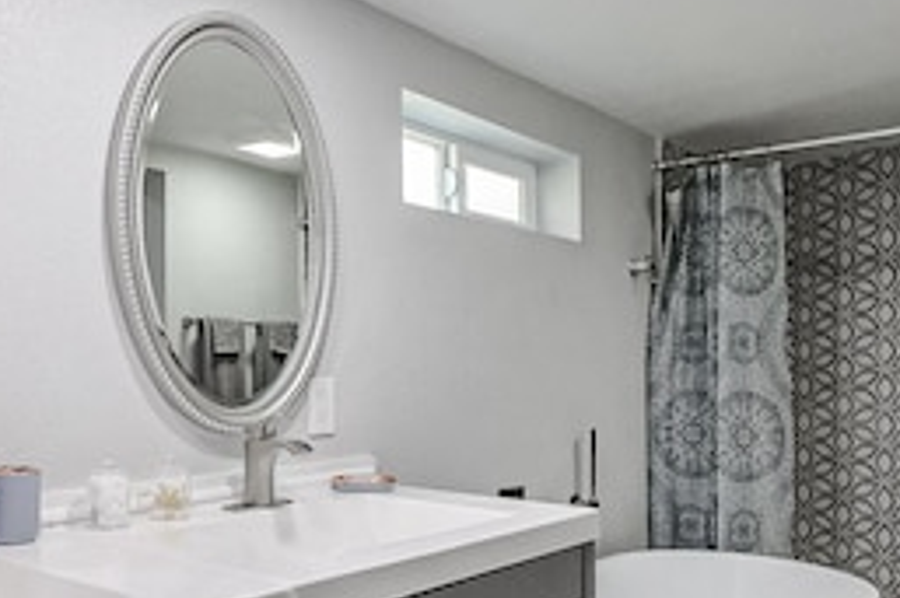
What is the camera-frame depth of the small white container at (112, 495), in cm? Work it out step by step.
Edges: (109, 462), (109, 528)
True span across the view ≈ 11.6 cm
Span in the image = 528 - 462 = 66 px
Focal length ≈ 940 px
Distance = focal length * true span / span in the image = 940 * 11.6 / 66 = 165.2 cm
